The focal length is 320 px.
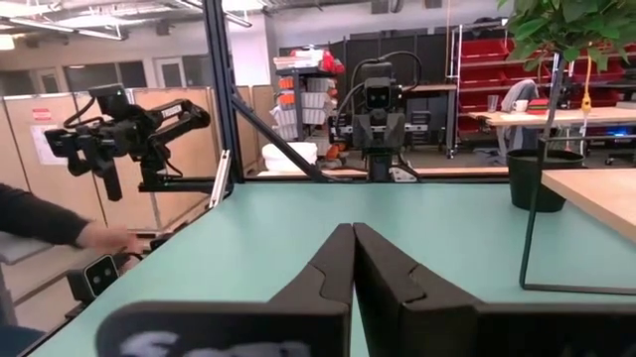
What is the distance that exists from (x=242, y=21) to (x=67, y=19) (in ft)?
7.315

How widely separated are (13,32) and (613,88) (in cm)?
698.7

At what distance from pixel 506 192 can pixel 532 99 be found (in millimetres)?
2684

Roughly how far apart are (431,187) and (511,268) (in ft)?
1.039

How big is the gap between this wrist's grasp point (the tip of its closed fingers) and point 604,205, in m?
0.240

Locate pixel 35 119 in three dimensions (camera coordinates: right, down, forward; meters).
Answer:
(-1.974, -0.418, 2.206)

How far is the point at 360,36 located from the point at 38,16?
4.081 m

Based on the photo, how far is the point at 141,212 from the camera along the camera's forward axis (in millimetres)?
2343

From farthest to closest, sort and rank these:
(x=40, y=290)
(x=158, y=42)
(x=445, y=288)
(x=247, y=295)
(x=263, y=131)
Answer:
(x=158, y=42) > (x=40, y=290) > (x=263, y=131) > (x=247, y=295) > (x=445, y=288)

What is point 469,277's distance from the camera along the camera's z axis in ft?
1.324

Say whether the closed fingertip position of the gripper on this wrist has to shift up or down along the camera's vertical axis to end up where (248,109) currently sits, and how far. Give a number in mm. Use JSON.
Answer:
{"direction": "up", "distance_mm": 182}

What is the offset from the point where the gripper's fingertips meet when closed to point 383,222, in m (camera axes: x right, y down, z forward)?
(0.100, 0.057, 0.457)

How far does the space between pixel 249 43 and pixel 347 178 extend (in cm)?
427.8

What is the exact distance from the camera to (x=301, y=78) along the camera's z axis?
2755 millimetres

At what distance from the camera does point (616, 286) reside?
1.217 ft

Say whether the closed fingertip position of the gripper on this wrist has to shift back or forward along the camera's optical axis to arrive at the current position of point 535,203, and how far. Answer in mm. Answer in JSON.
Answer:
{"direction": "forward", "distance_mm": 235}

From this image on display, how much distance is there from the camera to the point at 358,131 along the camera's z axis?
563 millimetres

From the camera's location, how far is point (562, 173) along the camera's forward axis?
0.319 metres

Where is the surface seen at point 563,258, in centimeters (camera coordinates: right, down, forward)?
(32.8, 10.6, 42.9)

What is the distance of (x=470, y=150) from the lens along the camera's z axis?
145.62 inches

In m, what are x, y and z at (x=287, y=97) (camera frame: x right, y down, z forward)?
(-0.279, -0.705, 2.758)

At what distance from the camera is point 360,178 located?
0.808 meters

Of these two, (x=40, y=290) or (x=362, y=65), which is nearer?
(x=362, y=65)

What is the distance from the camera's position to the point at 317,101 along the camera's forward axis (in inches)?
109.02

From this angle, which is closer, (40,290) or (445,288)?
(445,288)

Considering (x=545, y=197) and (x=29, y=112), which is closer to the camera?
(x=545, y=197)

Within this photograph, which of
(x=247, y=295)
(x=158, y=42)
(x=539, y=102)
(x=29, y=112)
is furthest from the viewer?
(x=158, y=42)
